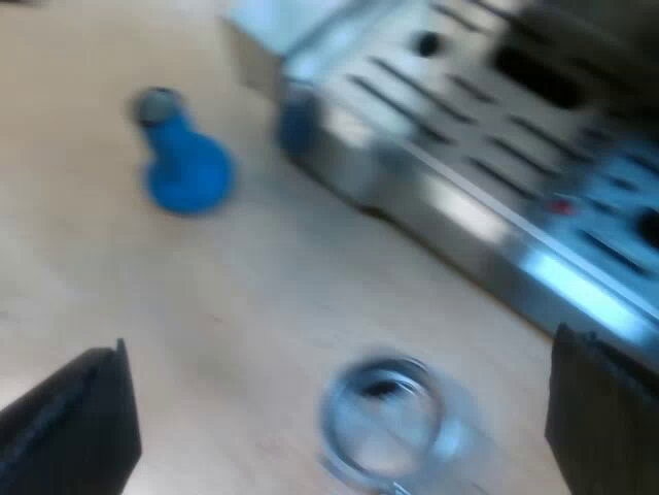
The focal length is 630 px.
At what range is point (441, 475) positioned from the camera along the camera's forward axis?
0.293 metres

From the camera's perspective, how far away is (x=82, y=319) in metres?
0.332

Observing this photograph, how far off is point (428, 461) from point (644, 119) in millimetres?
190

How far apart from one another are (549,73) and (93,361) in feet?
0.916

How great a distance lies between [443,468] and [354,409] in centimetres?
4.9

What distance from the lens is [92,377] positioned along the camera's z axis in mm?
92

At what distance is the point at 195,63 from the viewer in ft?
1.324

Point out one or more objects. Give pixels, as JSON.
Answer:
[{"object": "clear measuring glass", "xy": [386, 423]}]

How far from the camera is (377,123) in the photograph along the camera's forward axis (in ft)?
0.988

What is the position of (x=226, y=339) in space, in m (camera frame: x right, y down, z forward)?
(-0.058, 0.042, 0.323)

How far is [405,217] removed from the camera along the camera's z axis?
321 mm

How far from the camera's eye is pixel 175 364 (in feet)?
1.047

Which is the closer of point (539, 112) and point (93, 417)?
point (93, 417)

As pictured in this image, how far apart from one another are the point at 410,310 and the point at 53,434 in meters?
0.257

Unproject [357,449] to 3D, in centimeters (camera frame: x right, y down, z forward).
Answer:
(0.9, 9.0, 29.9)

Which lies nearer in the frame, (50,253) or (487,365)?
(487,365)

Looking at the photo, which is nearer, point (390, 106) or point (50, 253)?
point (390, 106)

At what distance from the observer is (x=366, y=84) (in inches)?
12.11
